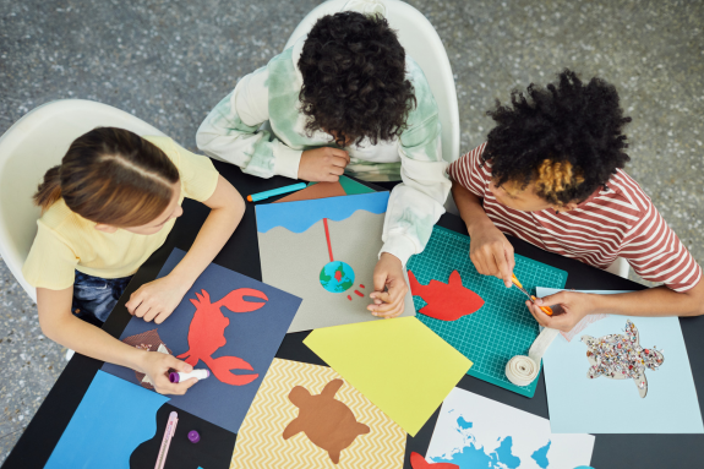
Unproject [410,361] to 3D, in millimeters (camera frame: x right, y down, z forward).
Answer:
(103, 224, 842)

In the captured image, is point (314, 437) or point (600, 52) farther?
point (600, 52)

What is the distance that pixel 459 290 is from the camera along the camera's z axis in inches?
36.3

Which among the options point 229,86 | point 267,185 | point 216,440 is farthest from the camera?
point 229,86

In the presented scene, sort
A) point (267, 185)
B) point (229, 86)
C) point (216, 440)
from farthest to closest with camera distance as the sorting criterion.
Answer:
point (229, 86), point (267, 185), point (216, 440)

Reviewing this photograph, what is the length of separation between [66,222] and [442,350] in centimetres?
69

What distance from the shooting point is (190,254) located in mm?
902

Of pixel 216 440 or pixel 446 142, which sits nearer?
pixel 216 440

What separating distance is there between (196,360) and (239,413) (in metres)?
0.12

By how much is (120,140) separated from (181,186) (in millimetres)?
170

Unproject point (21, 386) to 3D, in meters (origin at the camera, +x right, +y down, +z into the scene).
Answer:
(-1.02, 0.47, 1.49)

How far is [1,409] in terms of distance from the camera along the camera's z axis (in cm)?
147

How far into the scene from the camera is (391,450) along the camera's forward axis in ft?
2.59

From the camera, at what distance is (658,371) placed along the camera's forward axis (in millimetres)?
859

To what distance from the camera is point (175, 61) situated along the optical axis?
1897 mm

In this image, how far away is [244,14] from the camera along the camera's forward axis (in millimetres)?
1973

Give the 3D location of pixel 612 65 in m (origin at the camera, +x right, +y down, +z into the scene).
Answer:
(1.08, -0.70, 1.97)

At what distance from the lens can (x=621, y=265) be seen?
43.3 inches

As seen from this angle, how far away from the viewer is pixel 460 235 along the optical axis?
0.99 metres

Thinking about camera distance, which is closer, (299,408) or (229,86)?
(299,408)

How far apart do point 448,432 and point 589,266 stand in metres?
0.43

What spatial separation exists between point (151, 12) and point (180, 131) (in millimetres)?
563

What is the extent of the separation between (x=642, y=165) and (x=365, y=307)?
59.4 inches
